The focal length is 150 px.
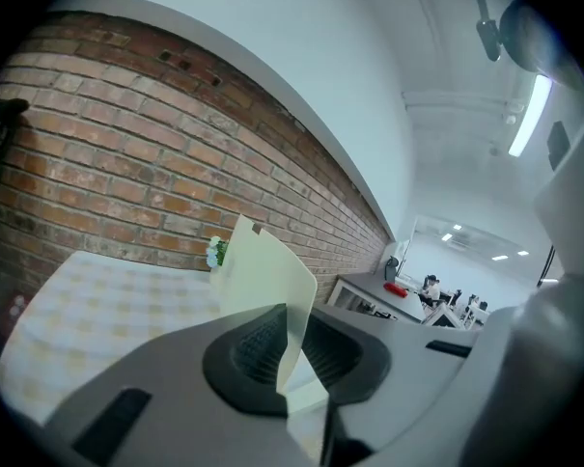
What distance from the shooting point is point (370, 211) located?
134.9 centimetres

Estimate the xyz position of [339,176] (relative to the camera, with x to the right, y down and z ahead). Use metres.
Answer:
(0.288, -0.350, 0.838)

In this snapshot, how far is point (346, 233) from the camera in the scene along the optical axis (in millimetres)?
1120

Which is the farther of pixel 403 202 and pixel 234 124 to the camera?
pixel 403 202

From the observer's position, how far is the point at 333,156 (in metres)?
0.675

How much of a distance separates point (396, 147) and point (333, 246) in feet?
3.600

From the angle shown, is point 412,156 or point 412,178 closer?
point 412,156

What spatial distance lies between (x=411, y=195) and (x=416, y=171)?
20.99 inches

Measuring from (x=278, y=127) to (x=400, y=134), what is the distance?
137.3 cm

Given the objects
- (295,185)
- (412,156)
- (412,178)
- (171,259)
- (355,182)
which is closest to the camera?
(171,259)

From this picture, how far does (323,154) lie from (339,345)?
79.8 centimetres

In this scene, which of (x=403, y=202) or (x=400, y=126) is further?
(x=403, y=202)

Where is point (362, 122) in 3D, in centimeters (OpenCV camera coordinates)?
(36.5, -57.5, 60.7)

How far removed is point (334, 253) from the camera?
108.2 cm

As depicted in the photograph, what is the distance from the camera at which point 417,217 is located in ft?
7.381

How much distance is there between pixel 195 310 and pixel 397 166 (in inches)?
70.40

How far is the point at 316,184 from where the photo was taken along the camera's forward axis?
0.728 m

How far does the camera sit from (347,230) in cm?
111.1

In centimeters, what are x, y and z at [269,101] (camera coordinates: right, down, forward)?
(-8.0, -49.3, 43.3)

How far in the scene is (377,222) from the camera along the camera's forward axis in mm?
1629

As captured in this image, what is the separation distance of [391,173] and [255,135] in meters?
1.220

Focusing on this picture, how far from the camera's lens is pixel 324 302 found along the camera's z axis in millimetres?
1264

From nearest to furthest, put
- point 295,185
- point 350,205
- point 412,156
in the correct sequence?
point 295,185, point 350,205, point 412,156
